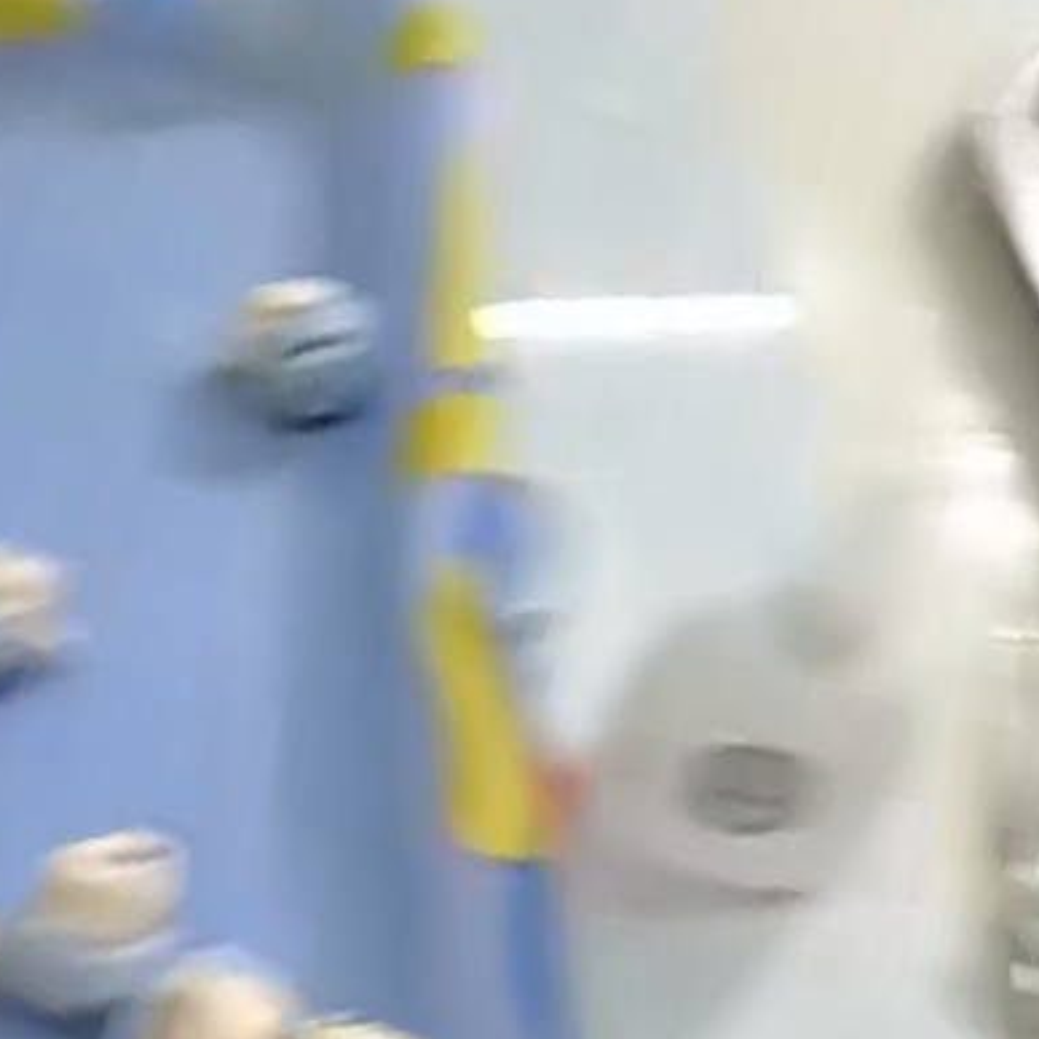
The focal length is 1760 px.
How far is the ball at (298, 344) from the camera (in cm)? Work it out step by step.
Endpoints: (217, 360), (378, 360)
True size ~ 3.0 cm
Size in the image = 378 - 217 = 161 px
Distance from the camera = focal length * true size / size in the image = 1760 * 3.0 / 161 = 32.8 cm
